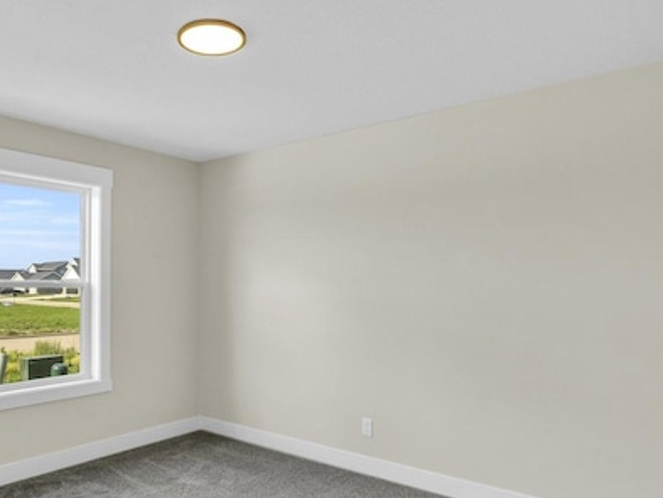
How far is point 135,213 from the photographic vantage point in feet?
14.4

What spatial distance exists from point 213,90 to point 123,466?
2.73m

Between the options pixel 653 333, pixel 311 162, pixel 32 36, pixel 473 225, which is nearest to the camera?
pixel 32 36

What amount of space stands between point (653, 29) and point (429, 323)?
76.0 inches

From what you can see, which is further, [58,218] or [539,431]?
[58,218]

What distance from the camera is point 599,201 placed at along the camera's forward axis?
3.15m

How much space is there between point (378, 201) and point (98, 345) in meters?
2.41

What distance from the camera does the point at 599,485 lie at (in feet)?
10.1

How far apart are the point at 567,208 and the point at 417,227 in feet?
2.99

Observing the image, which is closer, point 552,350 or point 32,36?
point 32,36

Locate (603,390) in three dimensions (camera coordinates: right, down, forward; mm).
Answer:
(1429, 765, 3082)

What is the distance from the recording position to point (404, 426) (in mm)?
3741

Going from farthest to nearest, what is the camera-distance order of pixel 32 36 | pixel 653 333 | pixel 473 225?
1. pixel 473 225
2. pixel 653 333
3. pixel 32 36

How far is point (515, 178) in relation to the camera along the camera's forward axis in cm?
343

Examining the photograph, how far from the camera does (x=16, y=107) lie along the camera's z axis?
11.0ft

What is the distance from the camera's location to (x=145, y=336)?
442 centimetres

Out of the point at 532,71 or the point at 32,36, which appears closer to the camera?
the point at 32,36

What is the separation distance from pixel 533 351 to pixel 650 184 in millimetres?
1056

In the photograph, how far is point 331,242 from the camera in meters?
4.17

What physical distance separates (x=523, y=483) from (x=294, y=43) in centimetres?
276

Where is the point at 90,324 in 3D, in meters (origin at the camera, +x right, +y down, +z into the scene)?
(-1.92, 0.60, 4.10)

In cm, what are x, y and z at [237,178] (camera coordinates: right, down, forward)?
(-84, -62, 475)

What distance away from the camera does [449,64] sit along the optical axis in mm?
2975
